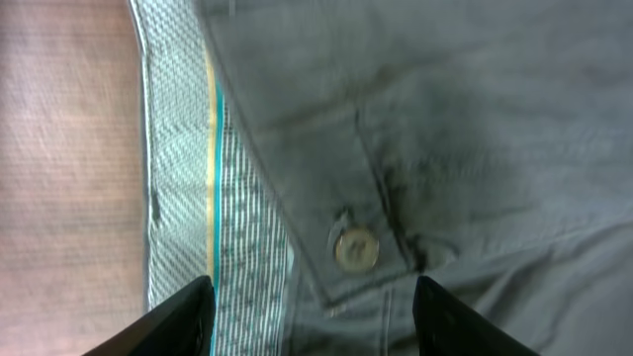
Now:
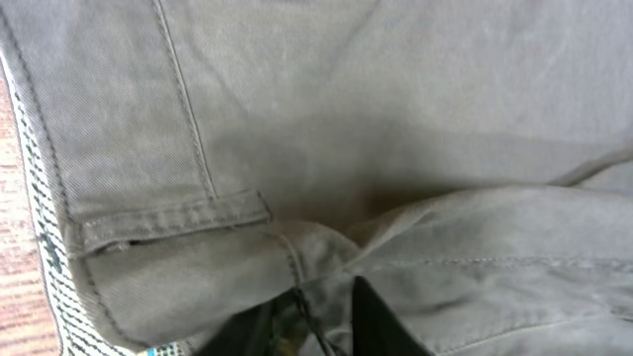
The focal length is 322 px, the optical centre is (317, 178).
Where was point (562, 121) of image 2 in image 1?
out of view
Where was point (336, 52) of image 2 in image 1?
out of view
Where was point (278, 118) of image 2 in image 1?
out of view
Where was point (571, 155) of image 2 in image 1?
out of view
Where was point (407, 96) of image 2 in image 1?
out of view
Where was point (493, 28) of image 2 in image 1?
out of view
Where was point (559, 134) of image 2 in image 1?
out of view
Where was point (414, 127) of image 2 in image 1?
out of view
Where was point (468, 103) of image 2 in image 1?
out of view
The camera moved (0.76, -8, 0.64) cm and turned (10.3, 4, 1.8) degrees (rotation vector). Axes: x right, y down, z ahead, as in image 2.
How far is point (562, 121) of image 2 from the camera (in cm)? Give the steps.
In image 1: out of view, so can't triangulate
Depth by eye ≈ 16.2 cm
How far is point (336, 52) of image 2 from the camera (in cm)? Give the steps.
In image 1: out of view, so can't triangulate
Depth by eye ≈ 12.0 cm
